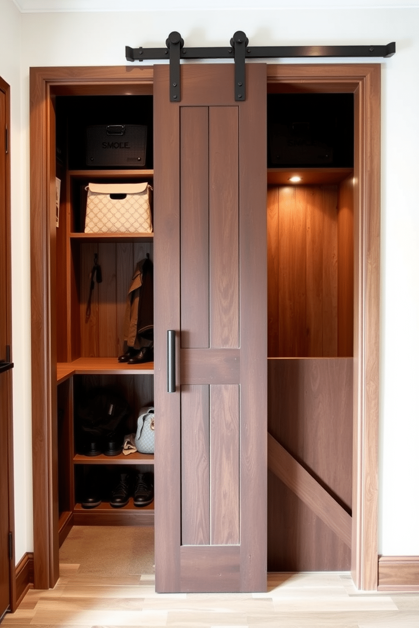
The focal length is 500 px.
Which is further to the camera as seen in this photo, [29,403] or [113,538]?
[113,538]

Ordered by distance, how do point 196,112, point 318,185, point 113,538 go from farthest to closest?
point 318,185 > point 113,538 > point 196,112

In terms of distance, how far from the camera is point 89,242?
3.04m

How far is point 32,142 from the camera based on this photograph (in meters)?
2.12

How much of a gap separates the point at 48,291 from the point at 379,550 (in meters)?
1.85

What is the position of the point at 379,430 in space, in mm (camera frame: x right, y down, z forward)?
(746, 510, 2172)

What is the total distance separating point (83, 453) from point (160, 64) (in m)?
2.04

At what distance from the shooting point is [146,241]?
3.04 meters

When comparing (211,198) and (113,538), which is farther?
(113,538)

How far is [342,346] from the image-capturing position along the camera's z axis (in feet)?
10.7

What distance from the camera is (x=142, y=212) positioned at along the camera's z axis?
8.91 feet

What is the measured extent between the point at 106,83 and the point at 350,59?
3.43ft

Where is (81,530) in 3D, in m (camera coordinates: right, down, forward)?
(-0.71, 1.21, 2.77)

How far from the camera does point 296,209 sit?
11.2ft

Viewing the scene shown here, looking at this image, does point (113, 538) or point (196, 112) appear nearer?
point (196, 112)

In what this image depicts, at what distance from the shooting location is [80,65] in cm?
212

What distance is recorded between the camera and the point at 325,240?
3414mm

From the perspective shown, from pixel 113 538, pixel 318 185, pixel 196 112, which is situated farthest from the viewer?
pixel 318 185

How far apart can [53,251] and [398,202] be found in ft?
5.02

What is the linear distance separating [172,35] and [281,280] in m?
1.80

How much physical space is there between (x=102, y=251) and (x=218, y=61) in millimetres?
1405

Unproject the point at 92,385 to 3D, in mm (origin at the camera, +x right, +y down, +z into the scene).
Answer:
(-737, 447, 3117)

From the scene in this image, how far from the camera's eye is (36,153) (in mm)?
2123
